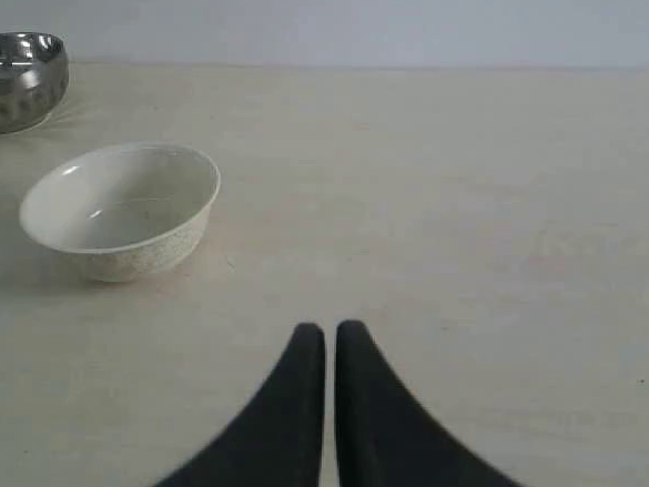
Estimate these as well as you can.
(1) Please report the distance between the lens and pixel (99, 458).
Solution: Around 27.4 cm.
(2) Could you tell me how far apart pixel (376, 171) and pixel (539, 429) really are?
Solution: That's roughly 25.5 cm.
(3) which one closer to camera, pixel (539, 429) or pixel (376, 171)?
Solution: pixel (539, 429)
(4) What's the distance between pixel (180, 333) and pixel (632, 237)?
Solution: approx 31.8 cm
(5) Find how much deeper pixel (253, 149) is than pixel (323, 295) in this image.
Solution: by 15.1 cm
